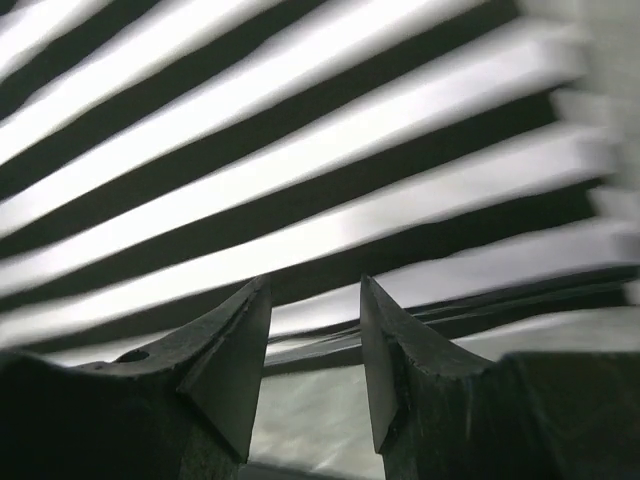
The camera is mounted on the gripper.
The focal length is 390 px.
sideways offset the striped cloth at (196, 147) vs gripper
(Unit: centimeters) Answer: left 6.4 centimeters
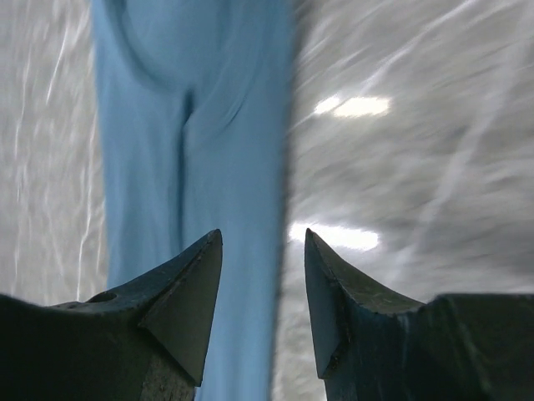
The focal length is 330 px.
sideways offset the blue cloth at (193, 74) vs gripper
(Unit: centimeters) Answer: left 5.3 centimeters
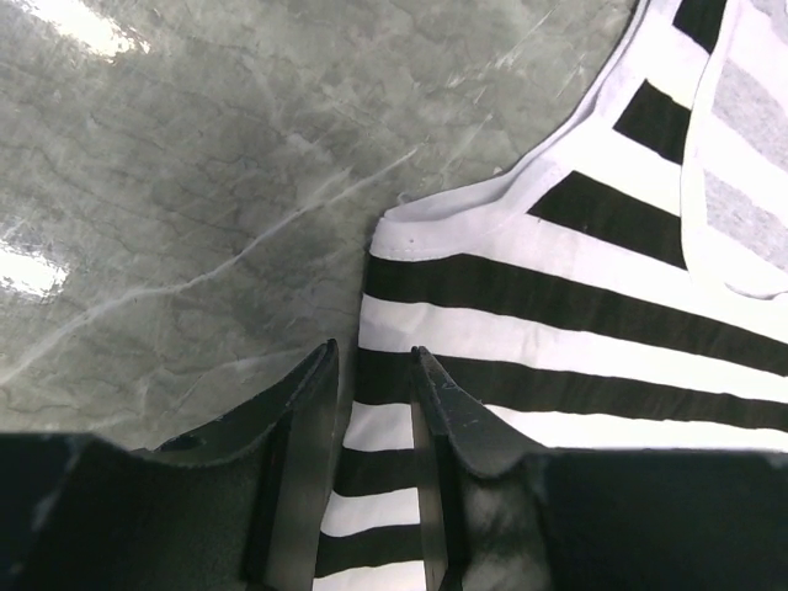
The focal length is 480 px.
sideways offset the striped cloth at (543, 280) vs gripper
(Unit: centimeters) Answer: right 6.3 centimeters
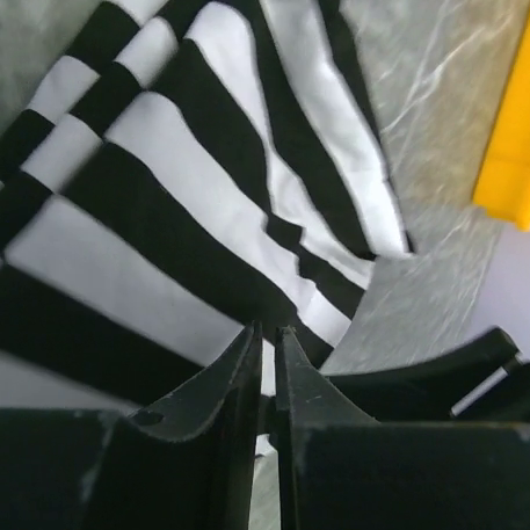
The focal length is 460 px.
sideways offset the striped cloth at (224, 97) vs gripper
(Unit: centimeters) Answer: left 1.5 centimeters
